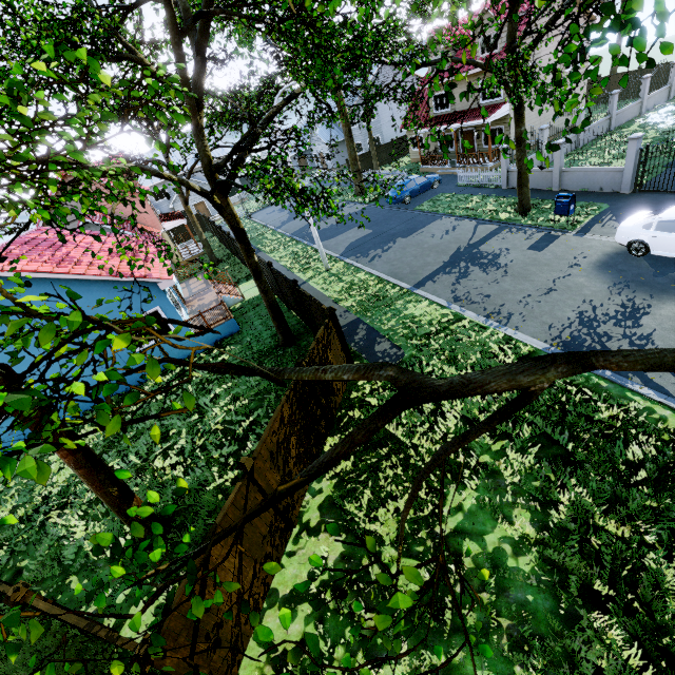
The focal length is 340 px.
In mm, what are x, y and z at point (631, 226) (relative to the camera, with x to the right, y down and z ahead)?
(10471, -3967, 12031)

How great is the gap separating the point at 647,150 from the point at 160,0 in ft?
62.4

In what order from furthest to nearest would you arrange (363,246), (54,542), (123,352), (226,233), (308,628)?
(226,233)
(363,246)
(123,352)
(54,542)
(308,628)

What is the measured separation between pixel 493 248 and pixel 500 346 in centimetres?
719

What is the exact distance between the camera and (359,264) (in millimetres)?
19422

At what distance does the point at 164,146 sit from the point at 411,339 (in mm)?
10044

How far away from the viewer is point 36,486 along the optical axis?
39.1ft

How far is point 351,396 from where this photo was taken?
425 inches

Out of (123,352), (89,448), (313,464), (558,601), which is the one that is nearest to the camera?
(313,464)

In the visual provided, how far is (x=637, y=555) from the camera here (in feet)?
18.5

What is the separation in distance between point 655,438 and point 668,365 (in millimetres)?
6919

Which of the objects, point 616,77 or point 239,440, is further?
point 616,77

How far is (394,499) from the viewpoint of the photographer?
7750mm

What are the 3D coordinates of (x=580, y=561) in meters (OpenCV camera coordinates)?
(4.26, 3.93, 5.92)

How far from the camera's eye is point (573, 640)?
507cm

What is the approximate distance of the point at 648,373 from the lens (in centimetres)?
845

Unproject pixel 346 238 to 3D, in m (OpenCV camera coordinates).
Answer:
(0.62, -6.86, 23.48)

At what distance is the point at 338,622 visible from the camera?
20.3 feet

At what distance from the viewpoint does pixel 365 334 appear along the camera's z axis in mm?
13375

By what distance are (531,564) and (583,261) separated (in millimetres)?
11562

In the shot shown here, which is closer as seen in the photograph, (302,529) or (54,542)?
(302,529)

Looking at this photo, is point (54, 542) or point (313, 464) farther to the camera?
point (54, 542)

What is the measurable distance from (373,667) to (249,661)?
4047 mm
